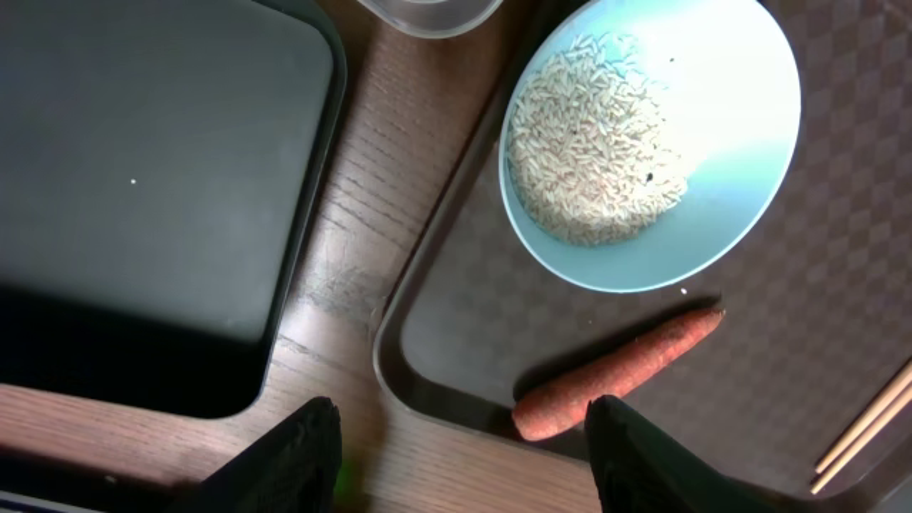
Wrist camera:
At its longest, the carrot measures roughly 127 millimeters.
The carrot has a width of 22 millimeters.
